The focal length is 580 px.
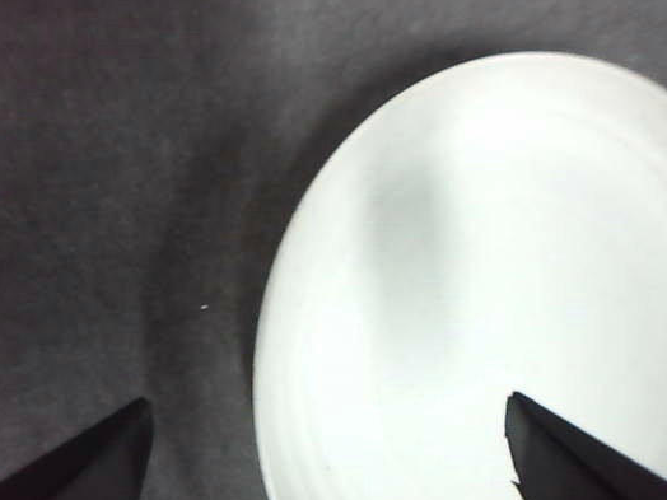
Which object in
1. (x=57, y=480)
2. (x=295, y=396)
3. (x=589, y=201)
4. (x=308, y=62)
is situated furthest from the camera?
(x=589, y=201)

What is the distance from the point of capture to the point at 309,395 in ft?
0.599

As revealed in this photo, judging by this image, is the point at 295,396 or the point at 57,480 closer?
the point at 57,480

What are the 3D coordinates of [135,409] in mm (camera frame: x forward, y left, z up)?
(114, 39, -32)

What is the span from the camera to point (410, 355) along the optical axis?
0.198m

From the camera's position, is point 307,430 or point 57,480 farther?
point 307,430

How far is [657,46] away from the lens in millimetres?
239

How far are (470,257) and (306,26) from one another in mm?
98

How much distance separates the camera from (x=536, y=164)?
0.214 metres

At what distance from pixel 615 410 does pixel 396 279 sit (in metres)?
0.098

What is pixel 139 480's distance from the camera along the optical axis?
11.3 cm

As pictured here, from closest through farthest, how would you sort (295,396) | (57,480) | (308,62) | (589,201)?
(57,480), (295,396), (308,62), (589,201)

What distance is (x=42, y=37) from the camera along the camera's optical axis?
0.176 metres

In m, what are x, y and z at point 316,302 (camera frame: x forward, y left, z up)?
(0.184, 0.005, -0.017)

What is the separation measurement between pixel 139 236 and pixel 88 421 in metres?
0.057

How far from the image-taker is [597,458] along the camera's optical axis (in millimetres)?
91

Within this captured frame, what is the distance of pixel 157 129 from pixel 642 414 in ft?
0.660

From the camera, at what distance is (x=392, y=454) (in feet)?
0.634

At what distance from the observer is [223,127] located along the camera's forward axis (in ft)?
0.618

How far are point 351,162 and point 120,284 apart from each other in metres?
0.080

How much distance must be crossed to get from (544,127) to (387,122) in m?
0.066

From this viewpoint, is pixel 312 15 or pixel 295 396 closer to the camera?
pixel 295 396

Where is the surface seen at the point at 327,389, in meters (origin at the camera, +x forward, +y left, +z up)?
(0.187, 0.002, -0.046)
